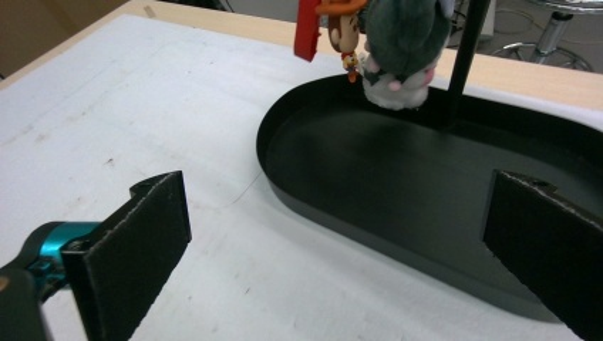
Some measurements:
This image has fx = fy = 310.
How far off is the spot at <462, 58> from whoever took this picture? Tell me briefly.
The distance between the lens and the spot at <462, 58> is 23.5cm.

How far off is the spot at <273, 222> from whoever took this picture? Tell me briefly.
The distance between the lens and the spot at <273, 222> is 25.7cm.

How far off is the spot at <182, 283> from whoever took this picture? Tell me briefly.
The distance between the lens and the spot at <182, 283> is 23.7cm.

